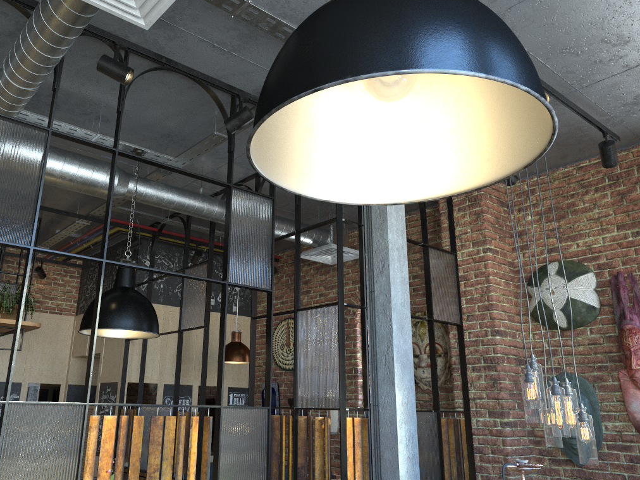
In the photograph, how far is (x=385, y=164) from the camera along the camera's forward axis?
1273mm

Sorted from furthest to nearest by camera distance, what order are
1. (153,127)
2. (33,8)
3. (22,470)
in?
(153,127)
(33,8)
(22,470)

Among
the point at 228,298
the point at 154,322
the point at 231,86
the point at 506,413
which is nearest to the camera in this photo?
the point at 231,86

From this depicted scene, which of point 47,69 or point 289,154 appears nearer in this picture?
point 289,154

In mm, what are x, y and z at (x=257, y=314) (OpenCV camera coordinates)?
(-808, 970, 7231)

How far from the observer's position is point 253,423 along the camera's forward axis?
306 centimetres

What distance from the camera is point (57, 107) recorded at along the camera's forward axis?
11.8 ft

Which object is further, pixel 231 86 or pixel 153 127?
pixel 153 127

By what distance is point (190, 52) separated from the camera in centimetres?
306

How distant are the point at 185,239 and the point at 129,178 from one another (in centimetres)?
137

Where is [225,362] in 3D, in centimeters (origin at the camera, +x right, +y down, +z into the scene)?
(-100, 130, 586)

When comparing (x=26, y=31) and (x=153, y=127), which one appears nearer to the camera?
(x=26, y=31)

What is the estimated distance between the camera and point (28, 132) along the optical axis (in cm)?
250

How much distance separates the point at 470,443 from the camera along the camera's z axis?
440 centimetres

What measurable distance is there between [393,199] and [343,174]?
0.40 feet

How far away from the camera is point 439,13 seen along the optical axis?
0.82m

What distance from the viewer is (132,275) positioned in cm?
367

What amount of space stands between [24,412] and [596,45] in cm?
337

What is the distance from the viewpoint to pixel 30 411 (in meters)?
2.28

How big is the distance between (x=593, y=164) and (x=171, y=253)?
4.46 m

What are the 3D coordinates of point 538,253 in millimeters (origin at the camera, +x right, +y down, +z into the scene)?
(1752, 104, 4691)

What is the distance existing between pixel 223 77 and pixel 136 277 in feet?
11.6

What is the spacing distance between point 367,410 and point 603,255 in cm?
214
